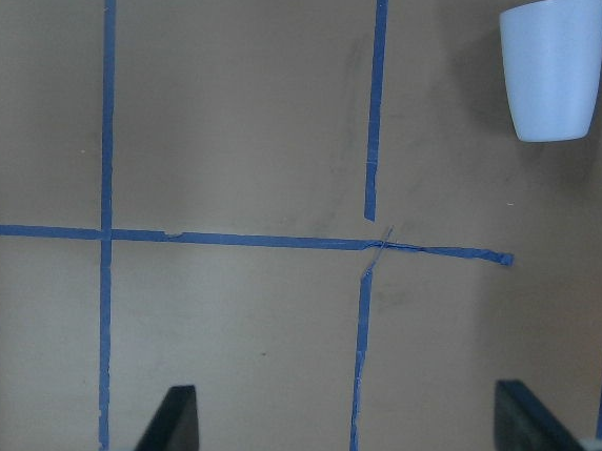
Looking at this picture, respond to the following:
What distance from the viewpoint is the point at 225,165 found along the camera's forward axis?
451 mm

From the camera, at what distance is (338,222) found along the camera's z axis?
0.46m

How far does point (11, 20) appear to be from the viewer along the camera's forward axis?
1.433 feet

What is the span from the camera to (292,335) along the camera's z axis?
471 mm

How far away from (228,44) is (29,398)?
0.39 m

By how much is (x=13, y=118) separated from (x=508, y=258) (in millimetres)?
478

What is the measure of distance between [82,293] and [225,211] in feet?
0.52

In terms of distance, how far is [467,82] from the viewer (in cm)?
43.9

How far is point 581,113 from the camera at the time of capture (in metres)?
0.38

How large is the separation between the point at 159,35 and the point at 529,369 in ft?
1.54

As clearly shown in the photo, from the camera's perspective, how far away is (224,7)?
433 millimetres

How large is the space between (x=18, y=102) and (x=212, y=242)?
0.714ft

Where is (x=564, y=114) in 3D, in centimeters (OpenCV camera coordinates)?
(20.8, -8.8, 38.2)

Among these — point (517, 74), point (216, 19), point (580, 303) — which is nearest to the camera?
point (517, 74)

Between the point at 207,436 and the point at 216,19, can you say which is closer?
the point at 216,19

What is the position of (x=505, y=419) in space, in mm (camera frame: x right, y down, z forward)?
(57, 55, 137)

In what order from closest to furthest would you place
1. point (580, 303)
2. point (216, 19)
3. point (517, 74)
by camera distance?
1. point (517, 74)
2. point (216, 19)
3. point (580, 303)

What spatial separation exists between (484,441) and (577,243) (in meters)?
0.21

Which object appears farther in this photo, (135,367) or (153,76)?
(135,367)

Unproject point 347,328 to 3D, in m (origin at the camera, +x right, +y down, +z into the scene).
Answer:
(0.045, 0.099, 0.470)

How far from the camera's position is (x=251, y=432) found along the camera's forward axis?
48.5cm

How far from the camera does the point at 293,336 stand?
1.547ft
